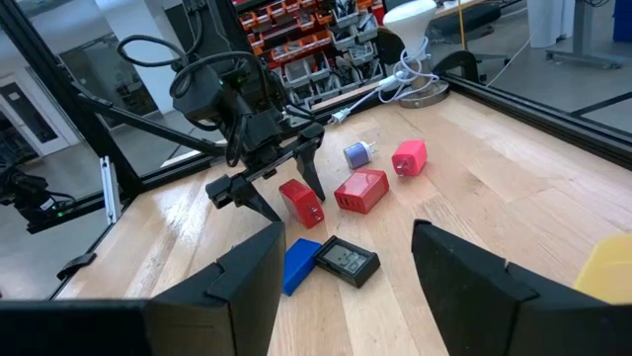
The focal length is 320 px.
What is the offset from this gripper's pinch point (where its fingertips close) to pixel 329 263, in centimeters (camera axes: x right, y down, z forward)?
(0.2, 6.4, 21.1)

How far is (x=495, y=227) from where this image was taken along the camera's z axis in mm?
300

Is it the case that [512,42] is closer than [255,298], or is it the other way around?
[255,298]

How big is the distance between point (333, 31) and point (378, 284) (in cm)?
214.9

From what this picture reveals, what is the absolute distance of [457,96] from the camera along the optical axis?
59.2 cm

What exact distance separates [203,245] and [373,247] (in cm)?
24.9

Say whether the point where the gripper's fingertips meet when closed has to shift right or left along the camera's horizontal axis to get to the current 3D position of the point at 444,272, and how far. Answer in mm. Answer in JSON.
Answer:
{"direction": "right", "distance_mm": 23}

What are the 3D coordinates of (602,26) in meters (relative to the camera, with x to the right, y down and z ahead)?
(2.359, -1.277, 2.612)

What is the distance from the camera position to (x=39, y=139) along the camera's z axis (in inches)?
180.85

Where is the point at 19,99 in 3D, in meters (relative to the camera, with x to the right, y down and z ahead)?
(-4.111, -1.126, 4.359)

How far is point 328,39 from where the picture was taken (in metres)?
2.17

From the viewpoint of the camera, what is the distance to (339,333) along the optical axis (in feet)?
0.86

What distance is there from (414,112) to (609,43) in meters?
3.11

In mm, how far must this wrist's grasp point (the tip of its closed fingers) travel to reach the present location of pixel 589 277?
154

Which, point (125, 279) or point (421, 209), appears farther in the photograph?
point (125, 279)

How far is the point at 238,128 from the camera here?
0.40 meters

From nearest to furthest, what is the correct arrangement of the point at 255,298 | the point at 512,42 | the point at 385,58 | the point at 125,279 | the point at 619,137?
1. the point at 255,298
2. the point at 619,137
3. the point at 125,279
4. the point at 385,58
5. the point at 512,42

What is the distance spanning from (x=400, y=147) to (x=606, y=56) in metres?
2.96

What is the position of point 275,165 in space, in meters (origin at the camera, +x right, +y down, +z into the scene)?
(-0.057, -0.021, 0.432)

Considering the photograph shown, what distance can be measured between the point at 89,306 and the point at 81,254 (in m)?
0.68

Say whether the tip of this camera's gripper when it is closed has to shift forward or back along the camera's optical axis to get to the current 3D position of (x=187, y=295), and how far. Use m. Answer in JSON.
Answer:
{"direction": "back", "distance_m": 0.051}

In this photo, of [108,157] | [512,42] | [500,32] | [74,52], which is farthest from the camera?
[74,52]

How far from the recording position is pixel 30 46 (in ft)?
1.90

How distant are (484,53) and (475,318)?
3816mm

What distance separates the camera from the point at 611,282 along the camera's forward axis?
18.6 cm

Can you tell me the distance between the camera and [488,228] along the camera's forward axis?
0.990 ft

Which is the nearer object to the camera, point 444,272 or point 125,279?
point 444,272
